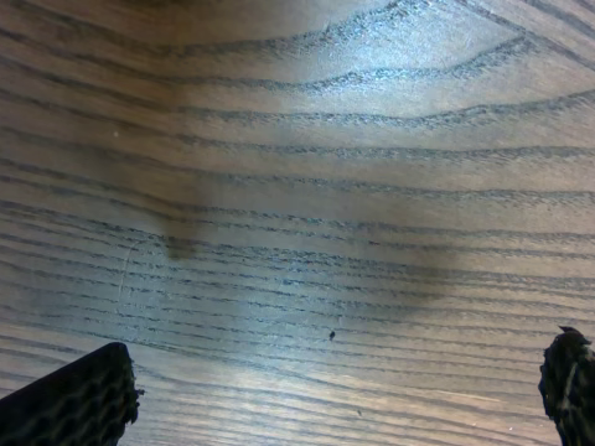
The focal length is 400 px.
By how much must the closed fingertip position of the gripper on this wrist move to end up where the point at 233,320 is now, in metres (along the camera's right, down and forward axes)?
(-0.026, -0.003, 0.035)

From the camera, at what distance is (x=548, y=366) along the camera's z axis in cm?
9.0

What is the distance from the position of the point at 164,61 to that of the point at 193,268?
5.6cm

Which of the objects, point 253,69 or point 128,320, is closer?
point 253,69

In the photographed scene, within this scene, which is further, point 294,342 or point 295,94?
point 294,342

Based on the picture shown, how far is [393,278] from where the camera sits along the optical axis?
12.7 cm

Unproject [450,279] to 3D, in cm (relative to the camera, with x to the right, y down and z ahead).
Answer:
(5.0, 1.9, 12.9)

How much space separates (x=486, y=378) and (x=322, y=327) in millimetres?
72

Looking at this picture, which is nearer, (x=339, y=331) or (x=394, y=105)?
(x=394, y=105)

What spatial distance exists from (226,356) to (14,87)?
94 mm

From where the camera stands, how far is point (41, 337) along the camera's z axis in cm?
12.7

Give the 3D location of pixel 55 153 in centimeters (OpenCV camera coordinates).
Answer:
(-6.0, -1.7, 10.3)

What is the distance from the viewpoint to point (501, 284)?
0.131 meters

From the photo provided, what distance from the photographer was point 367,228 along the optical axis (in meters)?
0.119

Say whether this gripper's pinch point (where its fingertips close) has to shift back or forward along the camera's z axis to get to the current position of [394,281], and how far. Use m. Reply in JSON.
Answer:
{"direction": "forward", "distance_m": 0.033}

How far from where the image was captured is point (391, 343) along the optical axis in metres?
0.139

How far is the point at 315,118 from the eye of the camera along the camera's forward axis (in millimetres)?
104

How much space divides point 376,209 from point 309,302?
3.7 cm

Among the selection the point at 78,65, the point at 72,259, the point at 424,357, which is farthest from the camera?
the point at 424,357

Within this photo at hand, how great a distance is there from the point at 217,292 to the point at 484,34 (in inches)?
4.03

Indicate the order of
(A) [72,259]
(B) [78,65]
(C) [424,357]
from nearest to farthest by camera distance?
(B) [78,65]
(A) [72,259]
(C) [424,357]

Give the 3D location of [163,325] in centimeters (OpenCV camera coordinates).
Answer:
(-4.2, 3.2, 12.8)

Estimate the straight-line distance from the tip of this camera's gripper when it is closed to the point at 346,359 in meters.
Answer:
0.049

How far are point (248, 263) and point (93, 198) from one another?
4.4 cm

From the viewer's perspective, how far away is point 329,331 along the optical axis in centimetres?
13.4

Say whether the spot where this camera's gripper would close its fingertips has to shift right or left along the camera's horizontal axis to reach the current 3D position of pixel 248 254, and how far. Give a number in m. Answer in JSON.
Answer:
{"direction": "left", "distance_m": 0.021}

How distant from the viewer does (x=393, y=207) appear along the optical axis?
11.6cm
